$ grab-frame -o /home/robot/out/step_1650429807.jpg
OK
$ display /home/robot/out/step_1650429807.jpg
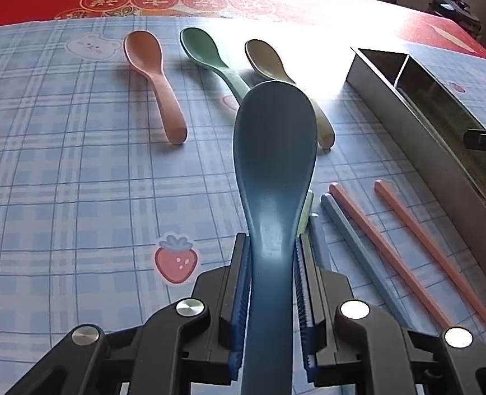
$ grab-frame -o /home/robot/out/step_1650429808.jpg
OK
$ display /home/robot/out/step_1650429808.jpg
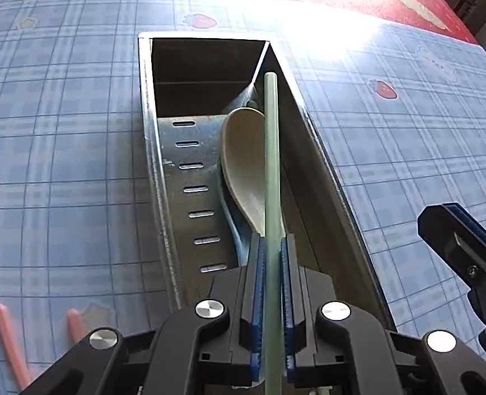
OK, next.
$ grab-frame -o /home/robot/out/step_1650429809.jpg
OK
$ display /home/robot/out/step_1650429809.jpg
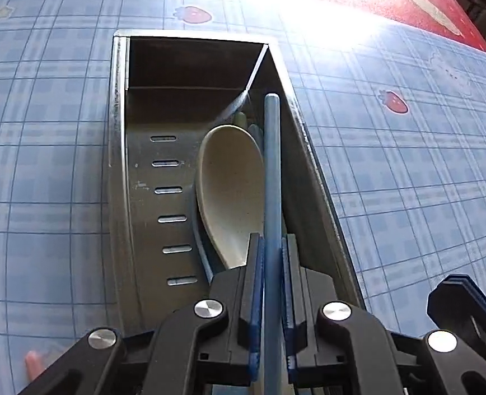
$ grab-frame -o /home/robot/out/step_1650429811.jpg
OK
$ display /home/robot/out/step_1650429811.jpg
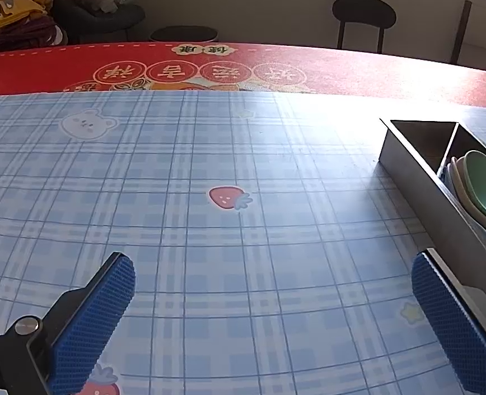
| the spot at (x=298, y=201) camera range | 247 mm |
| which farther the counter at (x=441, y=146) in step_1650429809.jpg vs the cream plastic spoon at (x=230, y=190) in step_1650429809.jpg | The counter |
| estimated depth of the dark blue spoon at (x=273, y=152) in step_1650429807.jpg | 141 mm |
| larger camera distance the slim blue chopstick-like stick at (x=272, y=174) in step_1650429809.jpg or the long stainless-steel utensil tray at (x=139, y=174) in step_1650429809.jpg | The long stainless-steel utensil tray |
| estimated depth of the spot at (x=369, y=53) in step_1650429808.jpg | 320 mm |
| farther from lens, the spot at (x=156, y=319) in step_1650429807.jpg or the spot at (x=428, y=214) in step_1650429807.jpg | The spot at (x=428, y=214) in step_1650429807.jpg |
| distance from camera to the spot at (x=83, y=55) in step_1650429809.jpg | 199 mm |
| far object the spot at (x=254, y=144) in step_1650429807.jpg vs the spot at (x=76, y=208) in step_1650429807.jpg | The spot at (x=76, y=208) in step_1650429807.jpg |
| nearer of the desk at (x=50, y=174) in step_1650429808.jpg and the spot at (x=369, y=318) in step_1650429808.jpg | The spot at (x=369, y=318) in step_1650429808.jpg |
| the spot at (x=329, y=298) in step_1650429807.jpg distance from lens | 87 mm |
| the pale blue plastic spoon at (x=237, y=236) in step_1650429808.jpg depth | 179 mm |
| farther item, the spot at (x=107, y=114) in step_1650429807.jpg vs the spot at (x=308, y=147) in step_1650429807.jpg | The spot at (x=107, y=114) in step_1650429807.jpg |
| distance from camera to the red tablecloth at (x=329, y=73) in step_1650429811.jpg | 459 mm |
